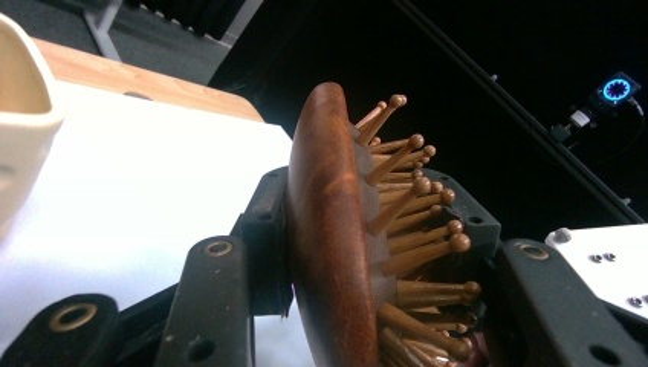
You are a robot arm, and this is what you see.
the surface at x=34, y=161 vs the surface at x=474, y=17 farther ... surface at x=474, y=17
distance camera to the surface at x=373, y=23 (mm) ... 1205
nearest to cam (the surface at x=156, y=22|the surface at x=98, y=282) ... surface at x=98, y=282
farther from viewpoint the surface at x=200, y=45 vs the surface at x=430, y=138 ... surface at x=200, y=45
